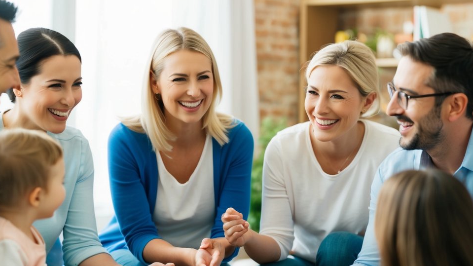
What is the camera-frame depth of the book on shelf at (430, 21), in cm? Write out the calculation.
Opposite edges: (413, 27), (451, 28)
Physical size across the view ≈ 25.7 cm
Apparent size = sqrt((451 - 413)^2 + (28 - 27)^2) = 38 px
Focal length ≈ 680 px
Depth = focal length * physical size / apparent size = 680 * 25.7 / 38 = 459.9 cm
